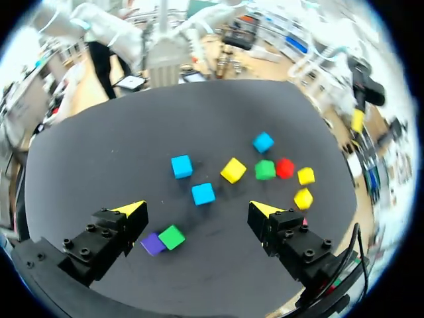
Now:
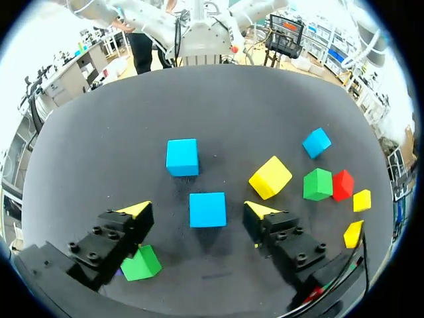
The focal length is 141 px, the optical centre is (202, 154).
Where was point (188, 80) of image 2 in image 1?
[165, 103]
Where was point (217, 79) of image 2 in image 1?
[187, 100]
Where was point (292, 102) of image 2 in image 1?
[245, 112]
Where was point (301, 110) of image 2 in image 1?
[251, 118]
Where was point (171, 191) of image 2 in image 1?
[176, 189]
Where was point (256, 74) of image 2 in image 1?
[216, 90]
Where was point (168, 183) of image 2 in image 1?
[173, 184]
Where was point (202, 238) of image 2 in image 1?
[202, 212]
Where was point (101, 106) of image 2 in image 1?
[94, 132]
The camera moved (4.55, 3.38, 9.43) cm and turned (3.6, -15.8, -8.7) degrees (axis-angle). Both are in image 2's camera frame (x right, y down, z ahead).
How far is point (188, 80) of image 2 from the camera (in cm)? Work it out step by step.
Same point in image 1: (165, 103)
Lens distortion: too large to triangulate
Depth ~ 24.7 cm
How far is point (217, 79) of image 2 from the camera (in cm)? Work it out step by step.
Same point in image 1: (187, 100)
Lens distortion: too large to triangulate
Depth ~ 24.6 cm
